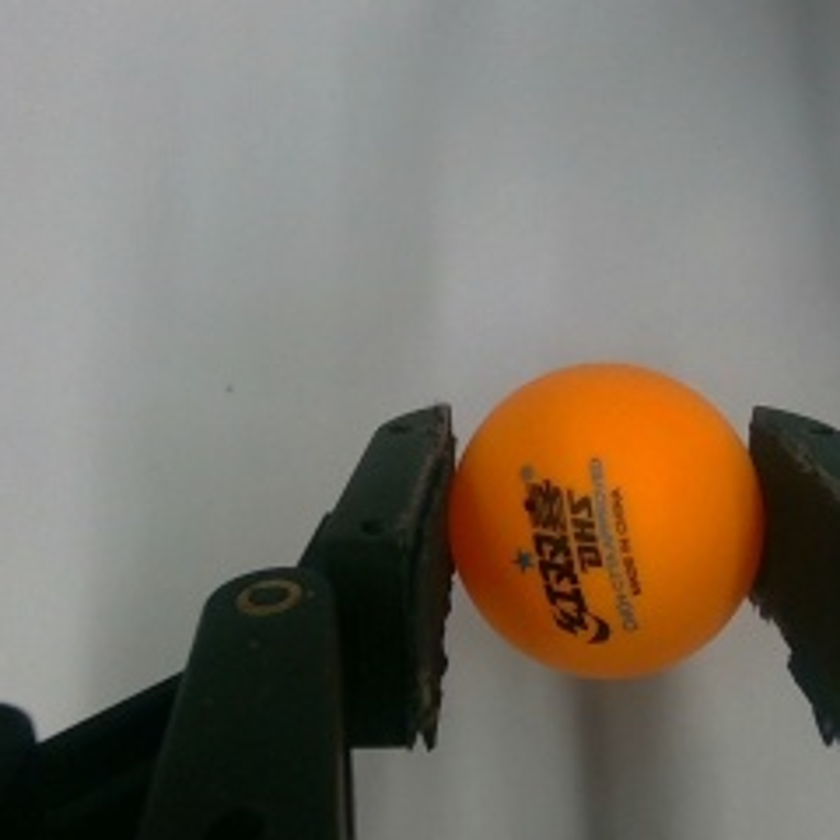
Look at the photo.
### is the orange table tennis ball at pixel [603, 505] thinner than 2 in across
yes

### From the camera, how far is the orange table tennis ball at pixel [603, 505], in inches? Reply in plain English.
The orange table tennis ball at pixel [603, 505] sits 3 in from the camera.

